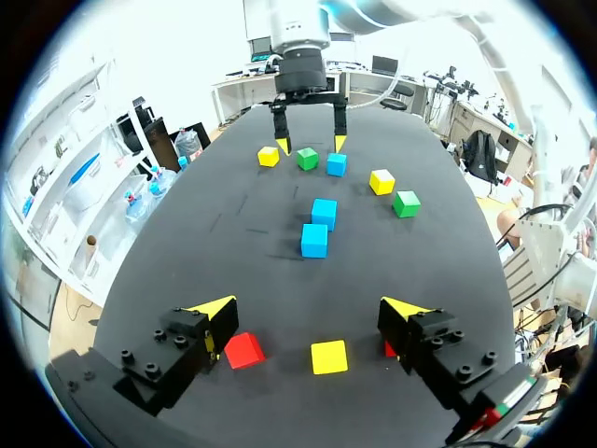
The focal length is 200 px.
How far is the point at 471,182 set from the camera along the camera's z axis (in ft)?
4.120

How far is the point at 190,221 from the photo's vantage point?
296mm

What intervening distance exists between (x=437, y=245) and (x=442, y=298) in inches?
3.24

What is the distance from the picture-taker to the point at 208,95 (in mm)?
2075

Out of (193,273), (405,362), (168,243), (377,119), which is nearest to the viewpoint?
(405,362)

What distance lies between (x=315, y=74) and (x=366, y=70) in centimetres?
273.4

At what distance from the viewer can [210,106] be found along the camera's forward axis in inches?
86.76

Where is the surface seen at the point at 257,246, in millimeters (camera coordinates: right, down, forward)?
(-67, 25, 261)

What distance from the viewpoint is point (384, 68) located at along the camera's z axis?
1.798 m

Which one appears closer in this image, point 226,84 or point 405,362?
point 405,362

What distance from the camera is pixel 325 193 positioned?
12.60 inches

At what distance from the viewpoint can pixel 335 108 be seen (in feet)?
0.912

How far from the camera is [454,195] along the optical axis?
0.312m

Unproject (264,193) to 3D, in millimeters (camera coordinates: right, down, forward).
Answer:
(-74, -59, 328)

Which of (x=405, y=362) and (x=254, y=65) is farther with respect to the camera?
(x=254, y=65)

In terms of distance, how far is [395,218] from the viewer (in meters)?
0.280

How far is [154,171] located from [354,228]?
144.9cm

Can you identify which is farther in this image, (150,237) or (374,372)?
(150,237)

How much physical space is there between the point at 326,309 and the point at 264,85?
3402 mm

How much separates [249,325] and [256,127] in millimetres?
542

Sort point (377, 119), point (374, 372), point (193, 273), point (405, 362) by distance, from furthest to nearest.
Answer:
point (377, 119)
point (193, 273)
point (374, 372)
point (405, 362)

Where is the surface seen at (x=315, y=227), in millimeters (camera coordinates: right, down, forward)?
(10, -1, 240)

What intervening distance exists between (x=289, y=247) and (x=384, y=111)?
0.671m
